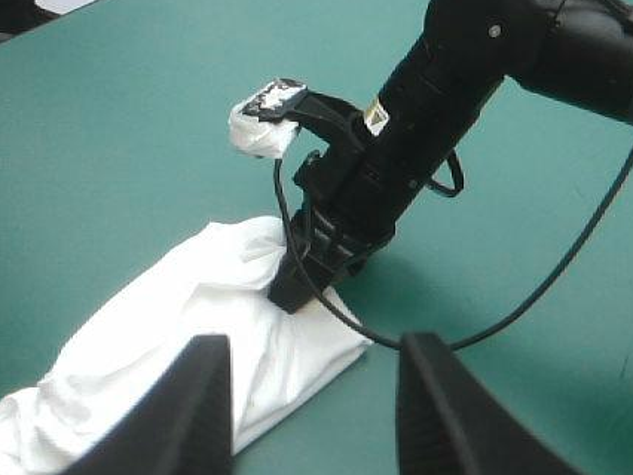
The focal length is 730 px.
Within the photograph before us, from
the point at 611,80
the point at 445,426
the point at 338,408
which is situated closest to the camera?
the point at 445,426

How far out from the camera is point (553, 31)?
340mm

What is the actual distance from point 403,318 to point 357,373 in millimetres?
52

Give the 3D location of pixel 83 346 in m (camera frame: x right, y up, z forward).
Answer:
(-0.134, -0.063, 0.429)

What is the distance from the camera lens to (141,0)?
0.65m

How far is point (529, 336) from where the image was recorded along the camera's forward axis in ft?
1.70

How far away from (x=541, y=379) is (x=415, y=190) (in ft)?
0.56

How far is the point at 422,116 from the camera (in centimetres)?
38.9

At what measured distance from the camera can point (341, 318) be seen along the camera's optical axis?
48.5 cm

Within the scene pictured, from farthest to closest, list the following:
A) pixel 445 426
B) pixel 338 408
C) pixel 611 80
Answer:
pixel 338 408 → pixel 611 80 → pixel 445 426

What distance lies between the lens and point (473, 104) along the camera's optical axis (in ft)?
1.25

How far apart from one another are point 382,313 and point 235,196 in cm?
14.4

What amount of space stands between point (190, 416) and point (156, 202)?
1.572 ft

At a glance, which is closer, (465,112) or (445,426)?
(445,426)

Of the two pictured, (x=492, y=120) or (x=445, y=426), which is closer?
(x=445, y=426)

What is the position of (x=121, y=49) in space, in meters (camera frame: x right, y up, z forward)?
(-0.168, 0.162, 0.625)

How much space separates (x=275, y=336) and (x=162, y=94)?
234 millimetres

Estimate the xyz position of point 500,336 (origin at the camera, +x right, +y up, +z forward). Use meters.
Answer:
(0.127, -0.068, 0.518)

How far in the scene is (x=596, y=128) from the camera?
23.99 inches

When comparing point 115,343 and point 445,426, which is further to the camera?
point 115,343

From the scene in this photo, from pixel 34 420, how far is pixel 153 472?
383 millimetres

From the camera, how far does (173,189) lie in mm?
561

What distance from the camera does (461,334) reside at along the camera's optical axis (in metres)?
0.52
